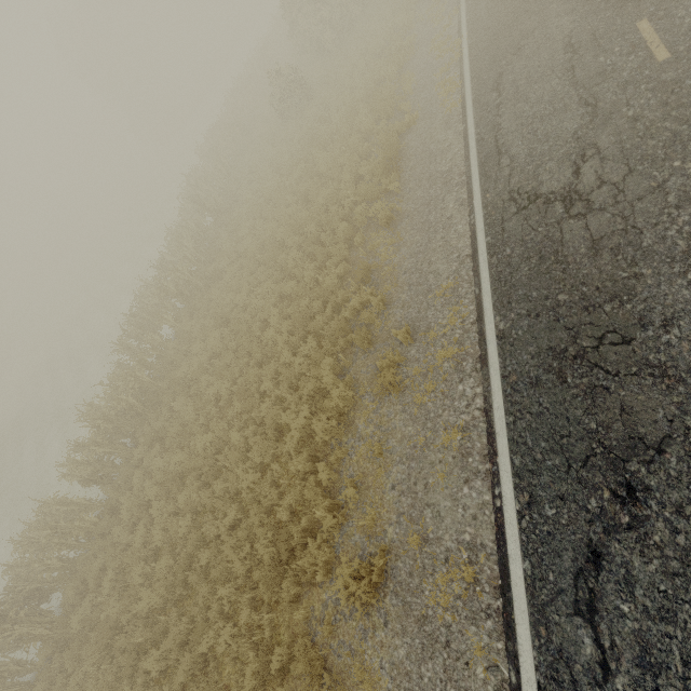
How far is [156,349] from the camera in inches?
561

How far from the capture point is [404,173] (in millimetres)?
10570

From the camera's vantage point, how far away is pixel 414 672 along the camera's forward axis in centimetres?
491

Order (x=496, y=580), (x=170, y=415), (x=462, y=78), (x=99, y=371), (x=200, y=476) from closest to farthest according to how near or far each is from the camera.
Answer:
1. (x=496, y=580)
2. (x=200, y=476)
3. (x=462, y=78)
4. (x=170, y=415)
5. (x=99, y=371)

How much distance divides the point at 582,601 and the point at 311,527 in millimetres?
4640

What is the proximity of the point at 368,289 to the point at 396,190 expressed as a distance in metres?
3.57

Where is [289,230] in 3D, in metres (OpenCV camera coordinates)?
(-2.03, -4.19, 12.59)

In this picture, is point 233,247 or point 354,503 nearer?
point 354,503

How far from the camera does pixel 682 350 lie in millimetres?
4504

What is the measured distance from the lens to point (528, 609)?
436 centimetres

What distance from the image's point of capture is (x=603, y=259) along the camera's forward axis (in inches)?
222

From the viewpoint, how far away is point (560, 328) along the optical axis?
5.58m

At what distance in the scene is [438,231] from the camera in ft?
28.1

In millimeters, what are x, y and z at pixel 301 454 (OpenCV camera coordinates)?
(-971, 2411, 7676)

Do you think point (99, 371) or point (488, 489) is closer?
point (488, 489)

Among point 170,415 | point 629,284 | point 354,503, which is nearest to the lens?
point 629,284

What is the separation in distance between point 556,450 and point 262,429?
6720 mm

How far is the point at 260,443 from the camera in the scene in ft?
27.7

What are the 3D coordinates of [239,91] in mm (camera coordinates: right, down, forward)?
(-8398, -20077, 27281)

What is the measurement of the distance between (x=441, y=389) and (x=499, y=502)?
2082mm

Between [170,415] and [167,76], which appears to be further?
[167,76]

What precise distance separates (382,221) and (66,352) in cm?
3146
